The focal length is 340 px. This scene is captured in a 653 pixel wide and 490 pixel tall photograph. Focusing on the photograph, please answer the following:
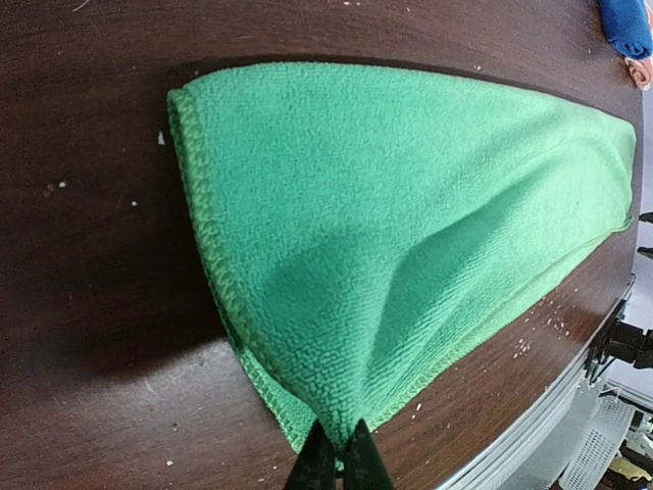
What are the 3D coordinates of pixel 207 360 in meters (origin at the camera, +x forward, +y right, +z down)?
(0.117, -0.047, 0.039)

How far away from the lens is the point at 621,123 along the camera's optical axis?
0.297m

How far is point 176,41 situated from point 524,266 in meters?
0.228

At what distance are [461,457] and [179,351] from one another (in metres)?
0.260

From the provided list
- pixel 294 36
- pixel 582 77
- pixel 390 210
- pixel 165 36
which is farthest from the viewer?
pixel 582 77

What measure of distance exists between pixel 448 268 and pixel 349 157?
0.072 meters

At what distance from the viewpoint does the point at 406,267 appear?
0.145 meters

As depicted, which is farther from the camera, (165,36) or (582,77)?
(582,77)

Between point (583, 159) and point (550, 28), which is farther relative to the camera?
point (583, 159)

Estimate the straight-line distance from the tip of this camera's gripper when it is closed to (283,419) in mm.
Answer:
48

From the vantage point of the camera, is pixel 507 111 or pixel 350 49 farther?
pixel 507 111

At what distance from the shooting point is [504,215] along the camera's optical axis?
0.181 metres

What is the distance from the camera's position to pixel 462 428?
0.764ft

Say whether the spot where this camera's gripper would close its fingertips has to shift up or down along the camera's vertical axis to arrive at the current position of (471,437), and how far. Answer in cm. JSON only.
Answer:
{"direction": "down", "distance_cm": 10.1}

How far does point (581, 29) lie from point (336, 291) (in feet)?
1.170

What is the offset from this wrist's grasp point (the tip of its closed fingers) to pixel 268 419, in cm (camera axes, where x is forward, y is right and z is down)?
(4.3, -3.0, 1.8)

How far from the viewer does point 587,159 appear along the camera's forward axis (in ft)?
0.793

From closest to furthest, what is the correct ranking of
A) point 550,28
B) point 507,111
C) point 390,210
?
point 390,210 < point 507,111 < point 550,28

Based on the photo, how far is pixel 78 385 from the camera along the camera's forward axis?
0.300 feet

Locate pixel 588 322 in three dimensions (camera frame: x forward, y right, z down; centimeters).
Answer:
(37.1, 34.1, 9.0)

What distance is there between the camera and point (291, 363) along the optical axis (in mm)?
91

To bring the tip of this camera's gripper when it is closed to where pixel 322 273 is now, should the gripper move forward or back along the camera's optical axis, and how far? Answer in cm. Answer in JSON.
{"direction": "forward", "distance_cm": 2.3}

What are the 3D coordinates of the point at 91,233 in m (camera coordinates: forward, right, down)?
(0.087, -0.075, -0.007)

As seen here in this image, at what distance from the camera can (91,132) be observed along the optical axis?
0.080m

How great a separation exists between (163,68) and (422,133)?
0.104 m

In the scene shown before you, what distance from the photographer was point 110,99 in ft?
0.266

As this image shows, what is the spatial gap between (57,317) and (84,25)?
0.093 meters
